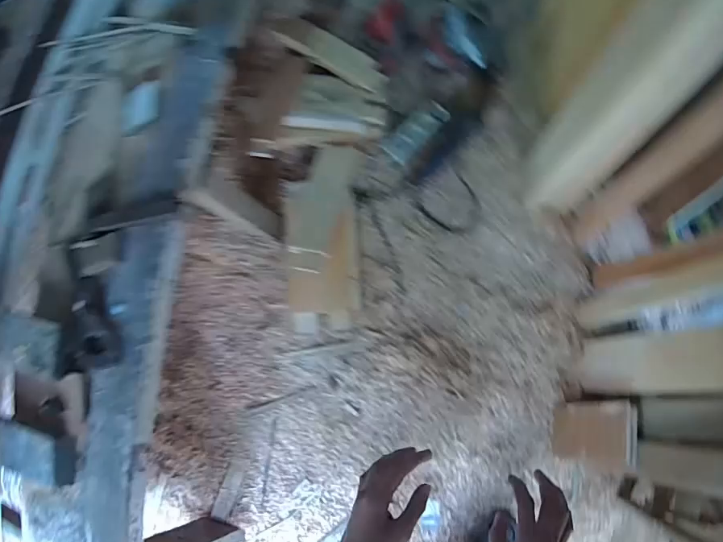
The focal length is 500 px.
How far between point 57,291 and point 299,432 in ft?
2.437

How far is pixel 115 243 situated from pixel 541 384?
1001 millimetres

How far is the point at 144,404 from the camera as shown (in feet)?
2.811

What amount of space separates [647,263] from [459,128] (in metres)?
0.623

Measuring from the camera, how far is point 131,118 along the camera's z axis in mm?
992

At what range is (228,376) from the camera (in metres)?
1.325

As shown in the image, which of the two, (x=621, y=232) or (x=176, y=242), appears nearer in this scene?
(x=176, y=242)

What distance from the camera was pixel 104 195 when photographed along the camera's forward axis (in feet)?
3.110

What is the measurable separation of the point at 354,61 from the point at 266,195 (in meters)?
0.495

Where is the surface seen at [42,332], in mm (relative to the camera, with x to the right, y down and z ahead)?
(-640, 116, 839)

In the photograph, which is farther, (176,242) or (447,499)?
(447,499)

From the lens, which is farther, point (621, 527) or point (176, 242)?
point (621, 527)

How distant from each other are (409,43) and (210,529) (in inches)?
59.42

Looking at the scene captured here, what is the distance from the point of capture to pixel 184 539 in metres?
1.070

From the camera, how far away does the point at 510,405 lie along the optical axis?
3.717ft

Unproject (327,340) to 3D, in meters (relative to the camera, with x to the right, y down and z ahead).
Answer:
(-0.094, 0.189, 1.361)

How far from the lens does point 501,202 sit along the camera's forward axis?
125.5 centimetres

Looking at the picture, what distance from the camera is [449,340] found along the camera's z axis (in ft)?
4.041

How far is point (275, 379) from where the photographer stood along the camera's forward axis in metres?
1.338

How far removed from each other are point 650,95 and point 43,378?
1216 millimetres

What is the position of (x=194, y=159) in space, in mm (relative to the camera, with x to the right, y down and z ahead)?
(-331, -220, 928)
